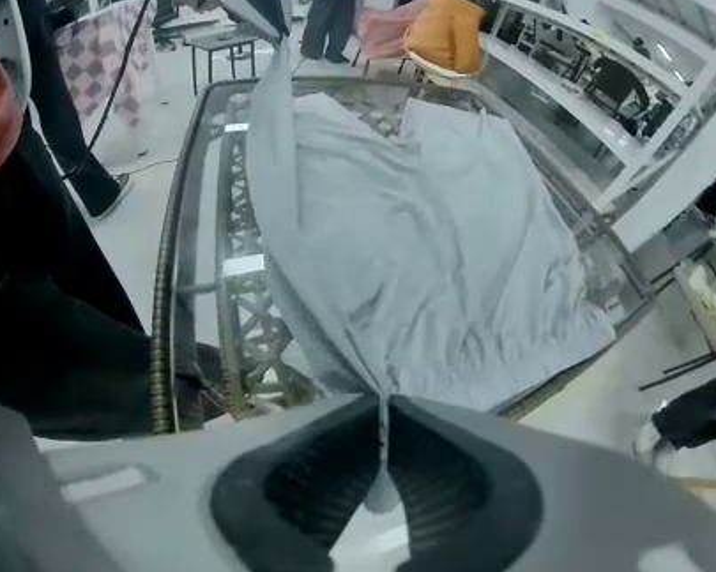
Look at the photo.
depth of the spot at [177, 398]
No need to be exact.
roughly 184 mm
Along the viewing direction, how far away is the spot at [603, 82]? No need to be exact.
roughly 1141 mm
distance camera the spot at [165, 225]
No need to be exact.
roughly 244 mm
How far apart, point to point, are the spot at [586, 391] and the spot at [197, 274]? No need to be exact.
roughly 1479 mm
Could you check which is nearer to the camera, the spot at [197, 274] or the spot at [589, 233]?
the spot at [197, 274]
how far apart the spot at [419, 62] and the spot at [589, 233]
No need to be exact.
roughly 1590 mm
